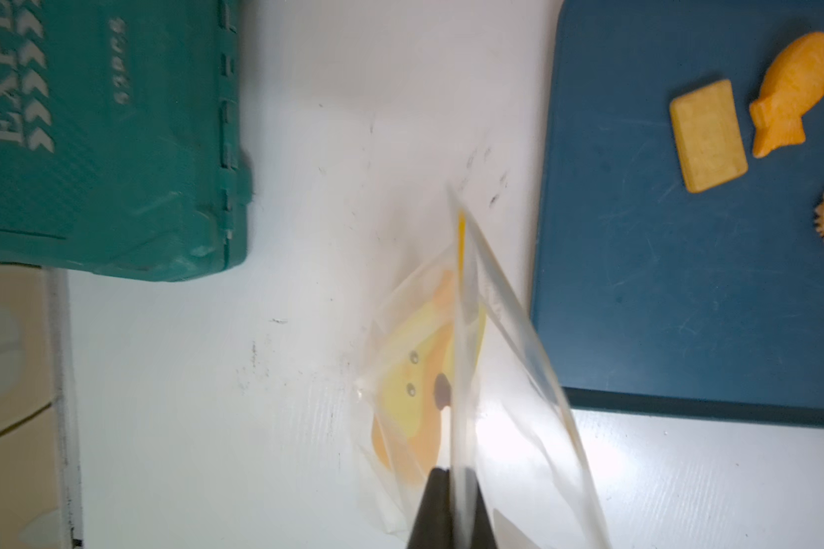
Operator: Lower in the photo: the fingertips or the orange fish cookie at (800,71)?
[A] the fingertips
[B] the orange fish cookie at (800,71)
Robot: [A] the fingertips
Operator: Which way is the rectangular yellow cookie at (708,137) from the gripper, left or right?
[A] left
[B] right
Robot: [B] right
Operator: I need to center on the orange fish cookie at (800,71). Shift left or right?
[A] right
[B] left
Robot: [A] right
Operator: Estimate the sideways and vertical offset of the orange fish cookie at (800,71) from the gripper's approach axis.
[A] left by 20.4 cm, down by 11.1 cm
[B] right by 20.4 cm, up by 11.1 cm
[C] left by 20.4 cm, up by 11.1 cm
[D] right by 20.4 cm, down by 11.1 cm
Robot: [B] right by 20.4 cm, up by 11.1 cm
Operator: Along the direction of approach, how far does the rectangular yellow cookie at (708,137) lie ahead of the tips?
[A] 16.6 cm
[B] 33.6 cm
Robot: [A] 16.6 cm
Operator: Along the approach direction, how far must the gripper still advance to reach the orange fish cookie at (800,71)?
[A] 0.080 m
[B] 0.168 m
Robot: [B] 0.168 m
